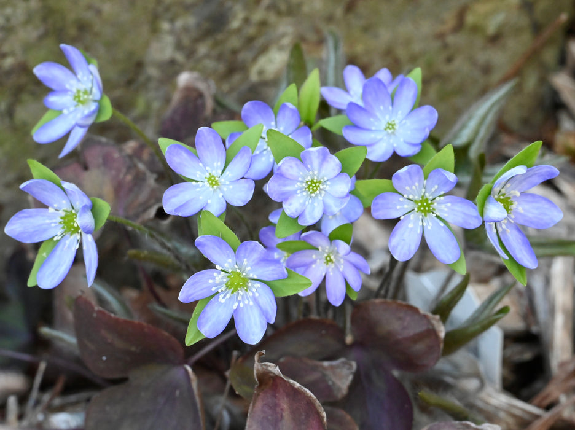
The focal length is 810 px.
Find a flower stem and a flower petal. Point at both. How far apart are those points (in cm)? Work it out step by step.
Flower stem: at (154, 238), depth ≈ 18.3 cm
Flower petal: at (34, 225), depth ≈ 17.4 cm
Difference across the image ≈ 2.5 cm
Depth difference = 18.3 − 17.4 = 0.9 cm
Distance = √(difference across the image² + depth difference²) = √(2.5² + 0.9²) = 2.7 cm
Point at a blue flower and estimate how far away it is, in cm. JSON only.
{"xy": [69, 97], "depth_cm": 19.4}
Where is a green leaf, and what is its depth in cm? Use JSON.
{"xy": [478, 121], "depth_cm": 22.2}
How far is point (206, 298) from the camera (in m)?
0.168
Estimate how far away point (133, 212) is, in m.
0.202
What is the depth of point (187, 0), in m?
0.242
